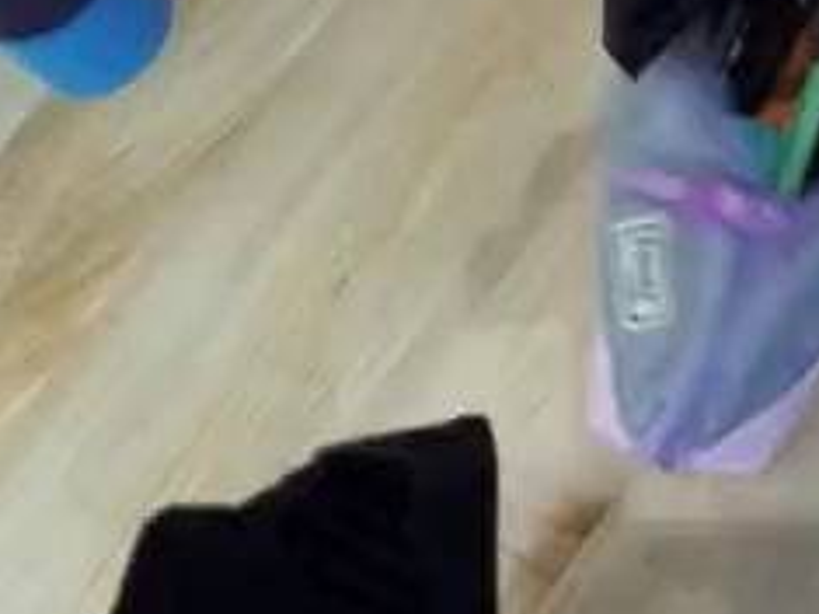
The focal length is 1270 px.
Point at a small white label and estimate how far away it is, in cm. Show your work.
Pixel: (643, 231)
Endpoints: (640, 218), (645, 330)
Apparent span = sqrt((645 - 640)**2 + (330 - 218)**2) = 112 px
True span ~ 3.9 cm
Depth = focal length * true span / apparent span = 1270 * 3.9 / 112 = 44.2 cm
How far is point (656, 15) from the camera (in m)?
0.368
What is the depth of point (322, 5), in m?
0.560
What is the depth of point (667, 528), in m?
0.483
